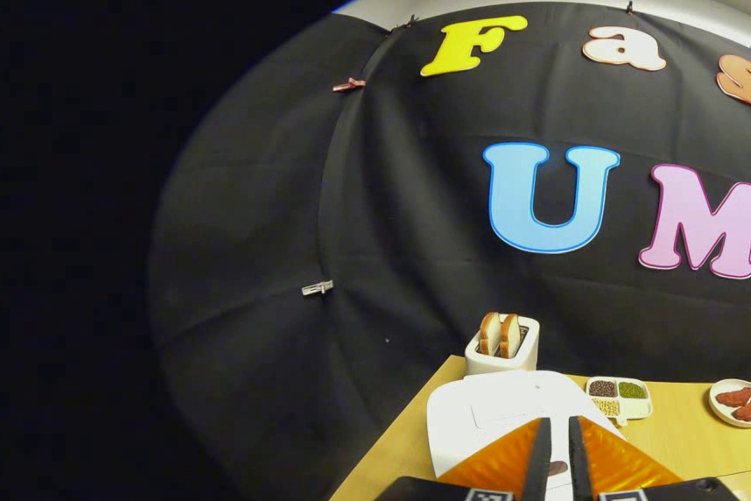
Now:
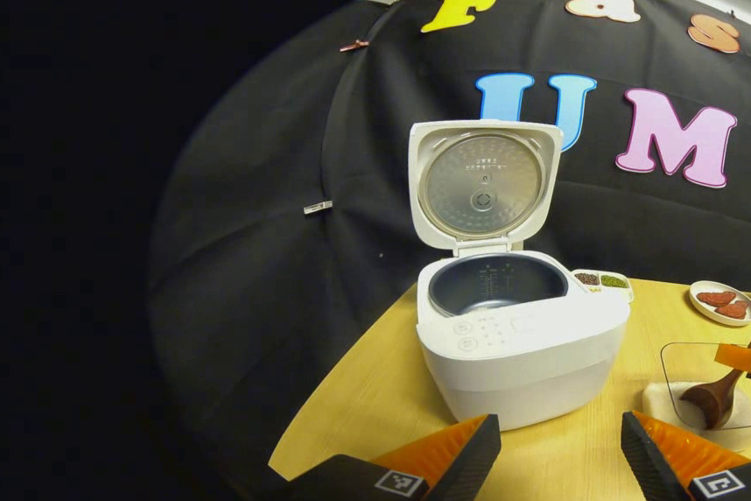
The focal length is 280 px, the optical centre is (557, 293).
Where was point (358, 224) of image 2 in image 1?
[362, 307]
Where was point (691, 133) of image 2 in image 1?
[721, 218]
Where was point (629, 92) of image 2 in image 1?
[656, 169]
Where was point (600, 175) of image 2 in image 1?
[622, 273]
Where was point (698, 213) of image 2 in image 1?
[722, 307]
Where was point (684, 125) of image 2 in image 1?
[713, 209]
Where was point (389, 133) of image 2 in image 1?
[390, 204]
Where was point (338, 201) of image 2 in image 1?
[339, 281]
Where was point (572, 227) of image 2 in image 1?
[590, 329]
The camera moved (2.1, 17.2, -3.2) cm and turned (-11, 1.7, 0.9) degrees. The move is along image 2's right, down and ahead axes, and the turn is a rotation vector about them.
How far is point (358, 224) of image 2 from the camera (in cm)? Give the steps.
In image 1: (362, 307)
Lens distortion: too large to triangulate
Depth ≈ 69.5 cm
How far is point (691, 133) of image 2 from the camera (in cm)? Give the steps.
In image 1: (721, 218)
Lens distortion: too large to triangulate
Depth ≈ 60.3 cm
